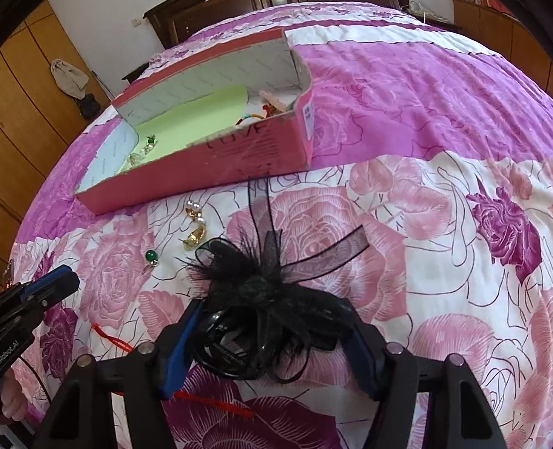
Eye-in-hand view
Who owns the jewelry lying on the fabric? The photo can't tell me who owns it.
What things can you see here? An open box, a black ribbon accessory, small jewelry pieces, red string, floral fabric, black gripper, wooden furniture
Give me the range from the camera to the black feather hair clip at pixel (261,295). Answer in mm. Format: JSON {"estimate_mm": 90}
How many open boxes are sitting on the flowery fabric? Just one
